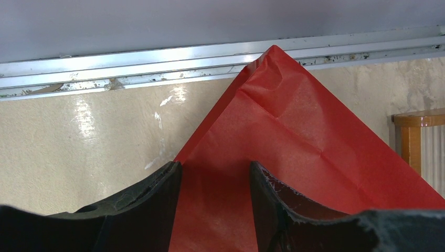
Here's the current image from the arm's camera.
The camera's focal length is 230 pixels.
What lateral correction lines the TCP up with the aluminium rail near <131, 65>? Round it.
0.09m left, more or less.
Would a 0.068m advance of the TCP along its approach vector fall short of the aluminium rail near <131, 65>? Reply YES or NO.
YES
